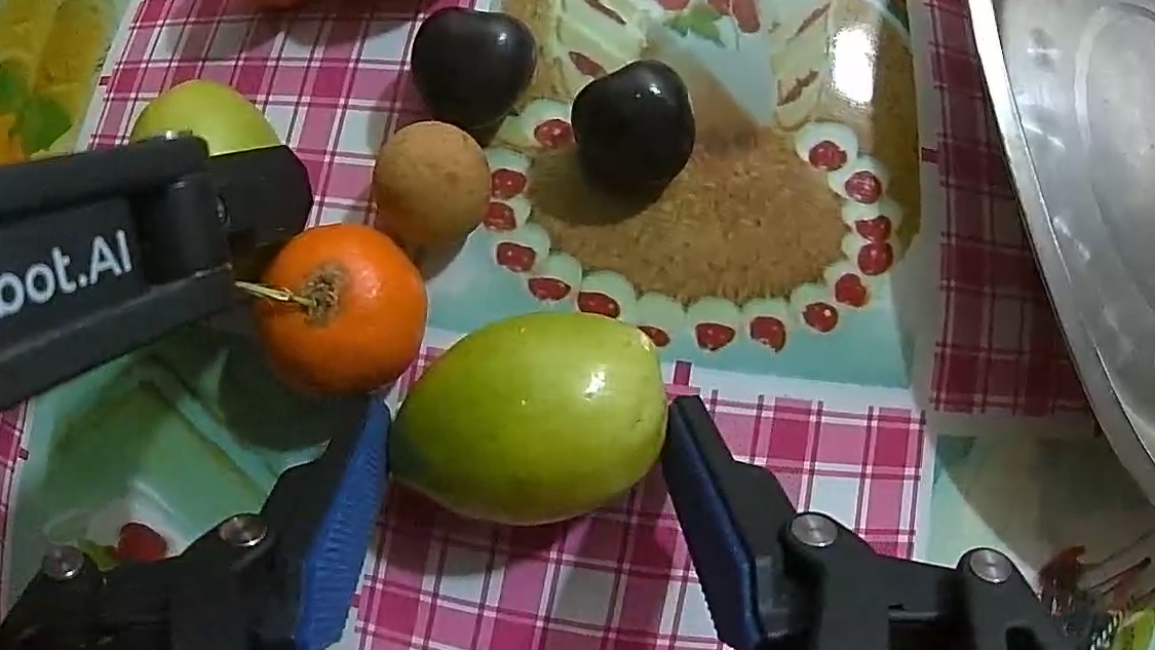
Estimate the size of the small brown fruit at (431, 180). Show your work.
Real size ~ 2.6 cm
Edge pixels: (431, 121), (431, 247)
Apparent size = 247 - 121 = 126 px
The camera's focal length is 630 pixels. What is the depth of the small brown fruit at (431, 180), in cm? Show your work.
Depth = focal length * real size / apparent size = 630 * 2.6 / 126 = 13.0 cm
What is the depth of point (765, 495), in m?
0.08
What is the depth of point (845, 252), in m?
0.13
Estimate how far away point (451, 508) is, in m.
0.11
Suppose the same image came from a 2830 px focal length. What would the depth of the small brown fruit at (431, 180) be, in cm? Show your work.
Depth = focal length * real size / apparent size = 2830 * 2.6 / 126 = 58.4 cm
